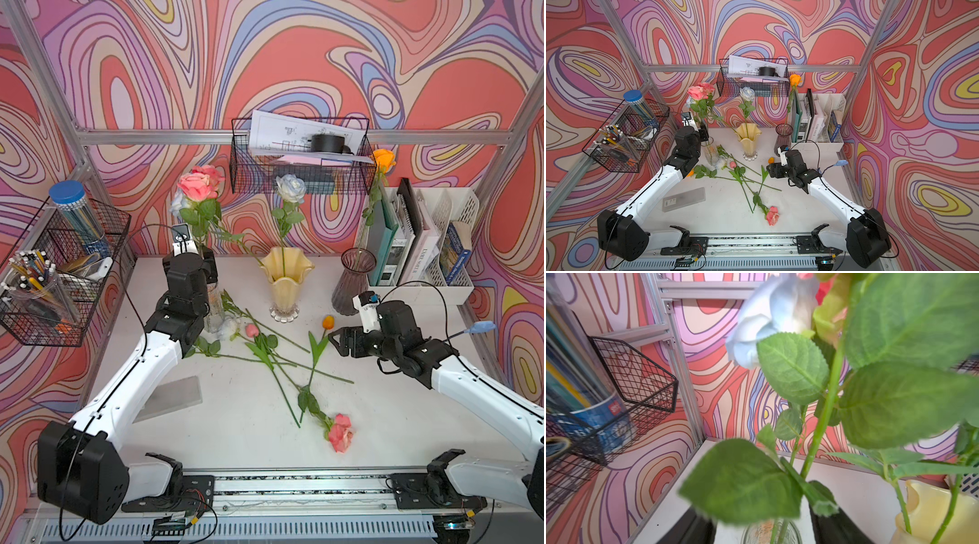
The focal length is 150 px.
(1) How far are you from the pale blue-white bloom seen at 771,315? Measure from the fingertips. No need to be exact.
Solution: The distance from the fingertips to the pale blue-white bloom seen at 771,315 is 0.10 m.
